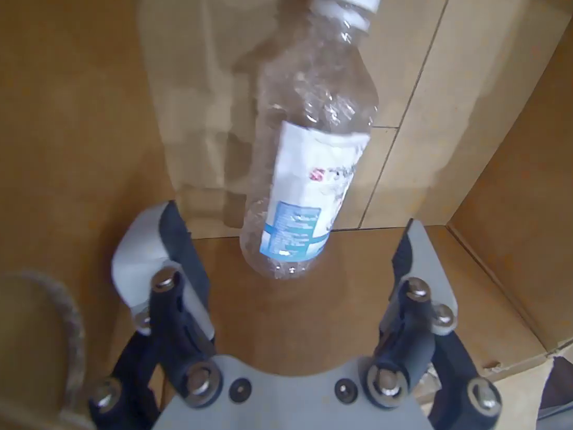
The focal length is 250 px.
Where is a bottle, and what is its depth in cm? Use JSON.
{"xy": [317, 100], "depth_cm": 11.7}
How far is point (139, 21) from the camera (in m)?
0.125
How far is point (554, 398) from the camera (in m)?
0.424
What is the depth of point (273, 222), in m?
0.156
